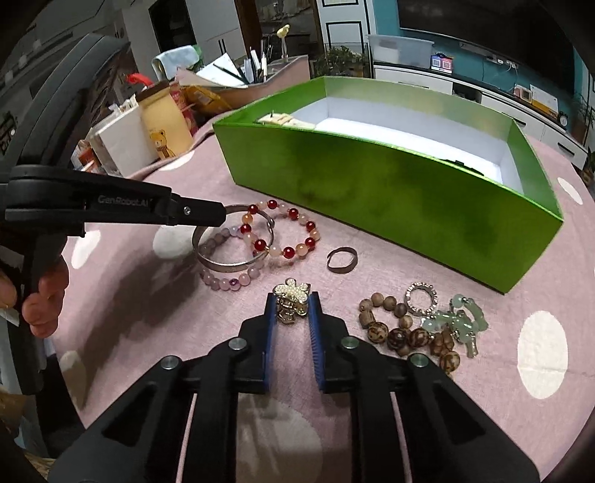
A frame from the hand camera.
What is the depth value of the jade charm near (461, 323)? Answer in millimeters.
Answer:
95 millimeters
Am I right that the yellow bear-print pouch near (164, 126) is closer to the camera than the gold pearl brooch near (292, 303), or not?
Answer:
Nope
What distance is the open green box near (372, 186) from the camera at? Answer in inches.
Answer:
5.2 inches
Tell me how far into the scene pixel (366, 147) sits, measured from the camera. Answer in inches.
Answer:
4.5 inches
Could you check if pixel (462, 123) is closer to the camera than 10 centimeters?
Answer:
Nope
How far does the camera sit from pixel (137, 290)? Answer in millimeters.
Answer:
162 millimeters
